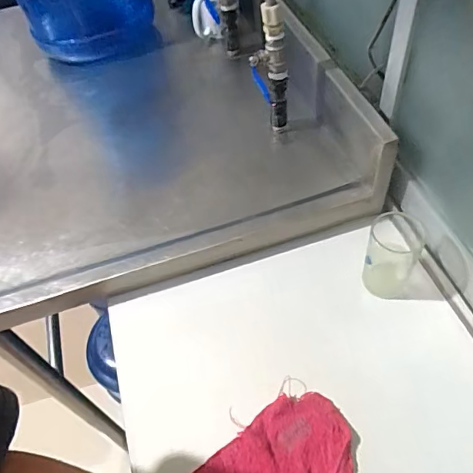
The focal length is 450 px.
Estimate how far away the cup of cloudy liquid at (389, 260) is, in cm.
56.6
